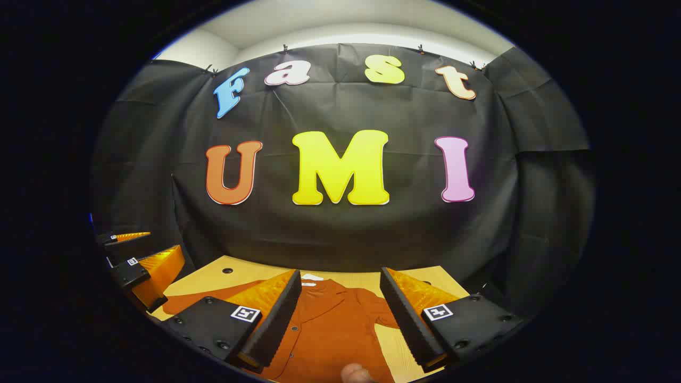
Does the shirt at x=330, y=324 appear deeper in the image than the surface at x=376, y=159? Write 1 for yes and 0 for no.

0

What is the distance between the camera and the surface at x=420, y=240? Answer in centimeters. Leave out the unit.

63.8

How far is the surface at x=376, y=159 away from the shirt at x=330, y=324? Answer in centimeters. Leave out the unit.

64.1

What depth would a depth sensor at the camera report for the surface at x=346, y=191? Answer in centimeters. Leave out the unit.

63.3

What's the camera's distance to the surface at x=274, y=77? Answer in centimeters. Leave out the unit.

61.5

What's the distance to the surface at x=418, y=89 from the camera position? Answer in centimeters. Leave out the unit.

59.8

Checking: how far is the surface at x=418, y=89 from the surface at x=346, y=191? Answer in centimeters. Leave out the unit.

65.6

